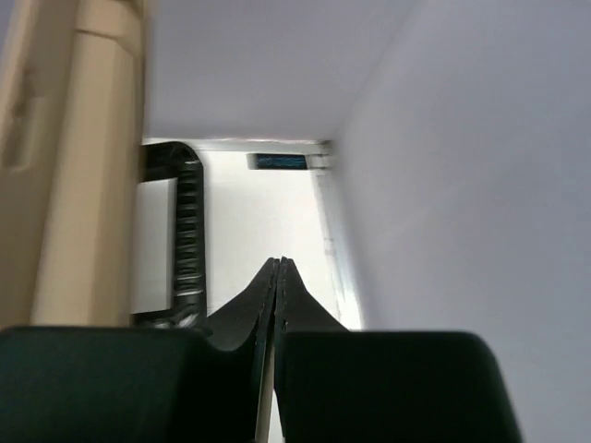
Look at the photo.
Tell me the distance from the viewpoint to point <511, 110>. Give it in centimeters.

35.6 centimeters

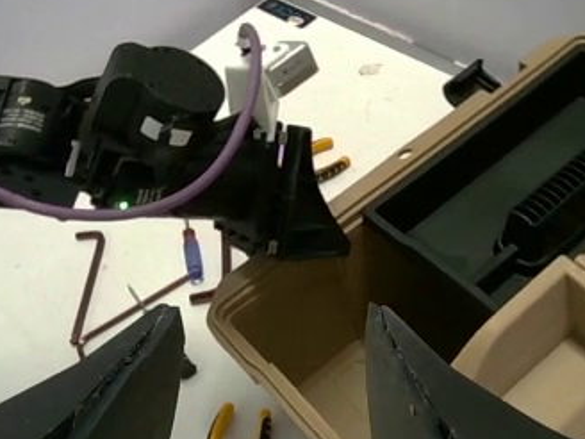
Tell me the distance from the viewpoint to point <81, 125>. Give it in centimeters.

44.3 centimeters

